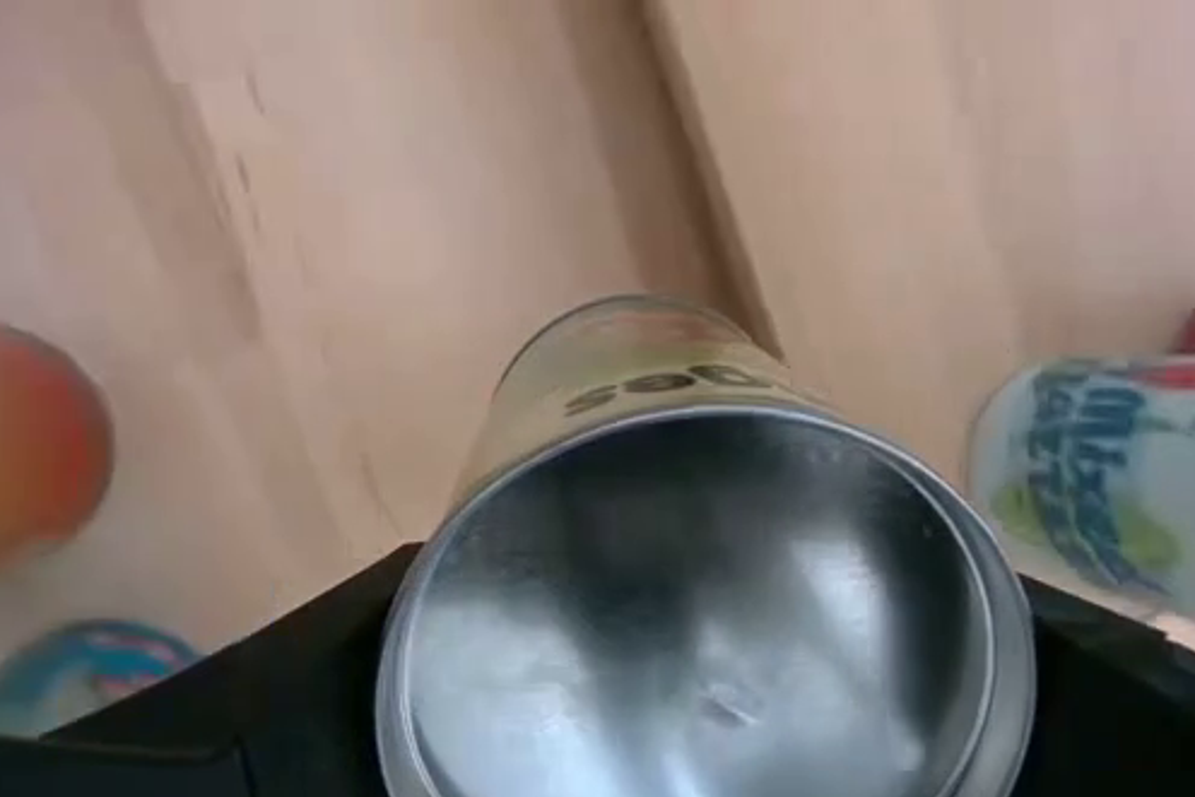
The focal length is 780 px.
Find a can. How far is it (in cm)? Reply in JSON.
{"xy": [704, 677], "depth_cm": 8.6}
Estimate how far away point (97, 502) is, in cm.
21.4
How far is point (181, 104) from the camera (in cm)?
21.6
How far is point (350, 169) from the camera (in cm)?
22.6
